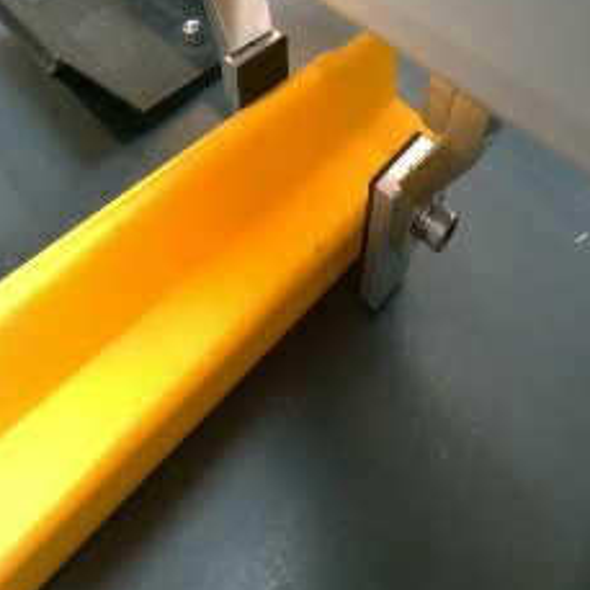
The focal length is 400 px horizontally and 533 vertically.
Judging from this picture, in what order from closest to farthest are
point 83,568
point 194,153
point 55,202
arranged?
point 83,568 → point 194,153 → point 55,202

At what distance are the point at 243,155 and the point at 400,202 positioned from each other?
0.176ft

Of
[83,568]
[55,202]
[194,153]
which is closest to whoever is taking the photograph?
[83,568]

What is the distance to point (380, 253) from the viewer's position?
0.130 m

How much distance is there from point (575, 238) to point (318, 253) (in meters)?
0.099

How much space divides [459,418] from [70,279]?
116mm

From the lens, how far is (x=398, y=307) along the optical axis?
0.138 metres

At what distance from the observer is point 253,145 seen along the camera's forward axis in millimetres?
137

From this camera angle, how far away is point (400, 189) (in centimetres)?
11.5

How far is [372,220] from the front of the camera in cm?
12.5

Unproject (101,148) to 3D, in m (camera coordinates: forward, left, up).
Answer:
(0.182, 0.087, 0.050)

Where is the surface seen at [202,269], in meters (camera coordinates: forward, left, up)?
(0.131, 0.030, 0.006)

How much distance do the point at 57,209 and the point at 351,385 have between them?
130 millimetres

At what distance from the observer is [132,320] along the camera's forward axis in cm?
12.2

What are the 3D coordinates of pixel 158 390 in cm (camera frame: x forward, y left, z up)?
(11.5, 3.9, -2.0)

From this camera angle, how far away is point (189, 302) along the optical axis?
12.6 centimetres

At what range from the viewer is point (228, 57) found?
15.0 centimetres

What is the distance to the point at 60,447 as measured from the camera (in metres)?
0.108

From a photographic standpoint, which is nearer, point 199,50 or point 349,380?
point 349,380

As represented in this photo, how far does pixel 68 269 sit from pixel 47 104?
124 mm

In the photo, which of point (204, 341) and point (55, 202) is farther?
point (55, 202)

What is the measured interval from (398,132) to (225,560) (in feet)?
0.426

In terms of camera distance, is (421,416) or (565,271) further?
(565,271)
